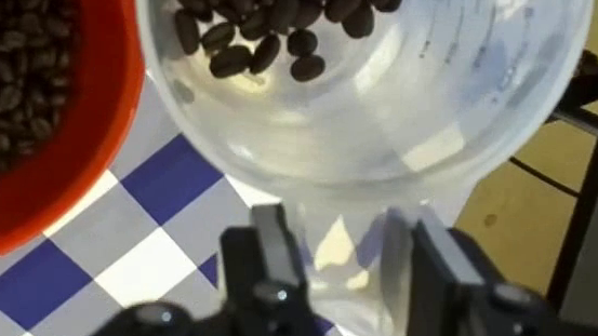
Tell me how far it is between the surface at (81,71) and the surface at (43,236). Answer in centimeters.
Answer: 9.8
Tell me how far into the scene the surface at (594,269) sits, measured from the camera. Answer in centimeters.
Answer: 59.8
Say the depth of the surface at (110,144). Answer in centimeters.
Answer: 29.3
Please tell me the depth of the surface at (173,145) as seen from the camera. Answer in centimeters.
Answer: 37.4
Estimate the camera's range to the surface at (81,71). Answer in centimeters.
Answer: 29.6
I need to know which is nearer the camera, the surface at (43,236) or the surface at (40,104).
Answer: surface at (40,104)
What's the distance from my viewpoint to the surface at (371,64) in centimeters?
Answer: 22.9
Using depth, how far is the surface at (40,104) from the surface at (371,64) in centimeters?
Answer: 13.7
